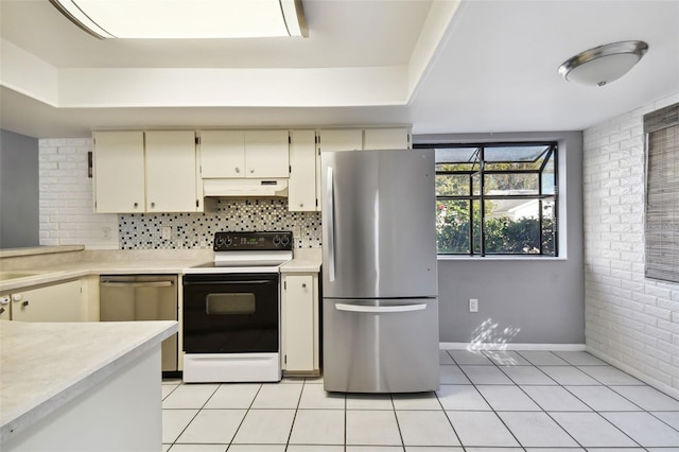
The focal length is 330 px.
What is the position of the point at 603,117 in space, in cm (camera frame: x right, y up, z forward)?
(217, 90, 270)

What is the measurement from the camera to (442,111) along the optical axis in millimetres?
2533

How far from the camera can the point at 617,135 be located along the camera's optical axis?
2674mm

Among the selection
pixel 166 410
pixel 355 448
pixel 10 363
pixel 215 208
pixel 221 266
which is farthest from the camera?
pixel 215 208

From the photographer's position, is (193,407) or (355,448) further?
(193,407)

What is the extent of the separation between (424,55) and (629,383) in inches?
108

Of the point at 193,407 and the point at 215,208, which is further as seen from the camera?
the point at 215,208

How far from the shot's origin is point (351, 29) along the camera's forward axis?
6.09 feet

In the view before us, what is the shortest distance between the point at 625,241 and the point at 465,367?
1.62 metres

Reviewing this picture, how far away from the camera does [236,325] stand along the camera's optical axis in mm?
2438

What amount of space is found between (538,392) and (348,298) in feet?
4.89

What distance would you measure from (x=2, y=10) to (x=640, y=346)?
453cm

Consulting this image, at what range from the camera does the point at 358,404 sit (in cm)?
217

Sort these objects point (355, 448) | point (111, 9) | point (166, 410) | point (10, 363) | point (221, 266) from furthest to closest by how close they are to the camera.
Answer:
point (221, 266), point (166, 410), point (355, 448), point (111, 9), point (10, 363)

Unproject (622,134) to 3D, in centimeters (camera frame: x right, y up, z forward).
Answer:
(227, 74, 263)

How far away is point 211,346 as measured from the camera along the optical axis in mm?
2441

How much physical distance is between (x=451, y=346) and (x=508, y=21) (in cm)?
268

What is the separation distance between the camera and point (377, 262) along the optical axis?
2.22 meters

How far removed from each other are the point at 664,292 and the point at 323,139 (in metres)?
2.73

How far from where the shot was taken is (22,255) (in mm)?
2535

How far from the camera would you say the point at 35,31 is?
6.13ft

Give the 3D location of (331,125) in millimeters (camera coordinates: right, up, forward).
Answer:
(-67, 843, 2760)

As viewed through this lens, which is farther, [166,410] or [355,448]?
[166,410]
